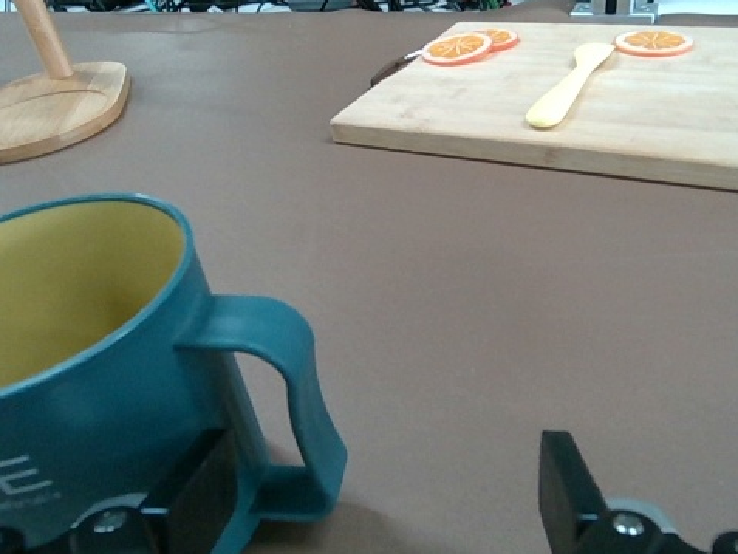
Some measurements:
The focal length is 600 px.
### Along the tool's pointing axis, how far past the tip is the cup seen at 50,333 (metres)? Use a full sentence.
Measured along the approach axis, the fingertips are short of the cup seen at 50,333 by 0.027 metres.

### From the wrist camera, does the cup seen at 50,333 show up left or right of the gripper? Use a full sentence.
Relative to my fingers, the cup seen at 50,333 is on my left.

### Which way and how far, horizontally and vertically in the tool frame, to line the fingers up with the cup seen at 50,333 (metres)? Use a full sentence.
The alignment correction needed for the cup seen at 50,333 in the gripper's frame is 0.108 metres to the left and 0.032 metres up.

